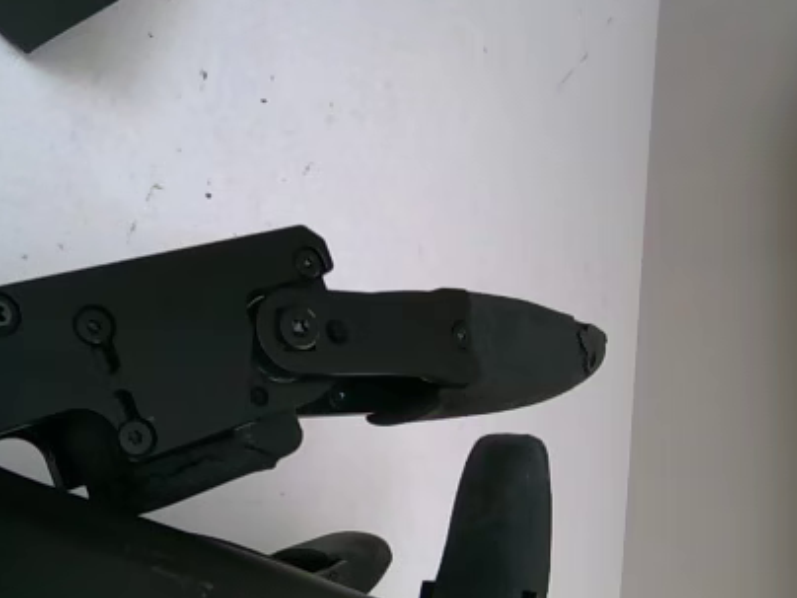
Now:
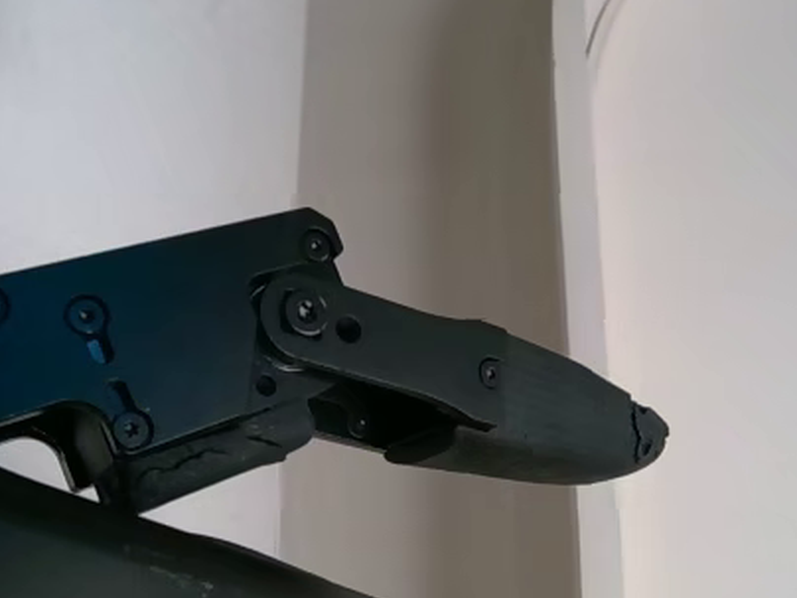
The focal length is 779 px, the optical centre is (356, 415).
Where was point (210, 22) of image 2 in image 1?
[556, 97]
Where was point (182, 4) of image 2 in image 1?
[530, 78]
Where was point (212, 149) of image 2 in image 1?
[556, 219]
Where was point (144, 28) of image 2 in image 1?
[495, 95]
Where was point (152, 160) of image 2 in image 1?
[499, 221]
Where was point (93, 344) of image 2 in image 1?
on the gripper
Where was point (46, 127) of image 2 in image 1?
[402, 174]
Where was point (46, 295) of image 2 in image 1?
on the gripper
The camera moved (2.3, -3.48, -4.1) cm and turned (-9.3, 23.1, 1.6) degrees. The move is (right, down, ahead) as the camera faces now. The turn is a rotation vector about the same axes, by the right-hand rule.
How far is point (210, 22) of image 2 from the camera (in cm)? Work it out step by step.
In image 1: (556, 97)
Lens distortion: small
With the camera's turn undone = (556, 97) rotated by (9.3, -23.1, -1.6) degrees = (228, -57)
Disparity in y = -57 - 22 = -79 px
Pixels from centre = -57 - 415 = -472 px
Depth = (focal length * move down - pixels from centre * move ahead) / disparity = (779 * (-3.48) - (-472) * (-4.1)) / (-79) = (-2710.92 - 1935.2) / (-79) = -4646.12 / (-79) = 58.8 cm
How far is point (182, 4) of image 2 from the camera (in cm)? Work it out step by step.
In image 1: (530, 78)
Lens distortion: small
With the camera's turn undone = (530, 78) rotated by (9.3, -23.1, -1.6) degrees = (200, -84)
Disparity in y = -84 - 4 = -88 px
Pixels from centre = -84 - 415 = -499 px
Depth = (focal length * move down - pixels from centre * move ahead) / disparity = (779 * (-3.48) - (-499) * (-4.1)) / (-88) = (-2710.92 - 2045.9) / (-88) = -4756.82 / (-88) = 54.1 cm
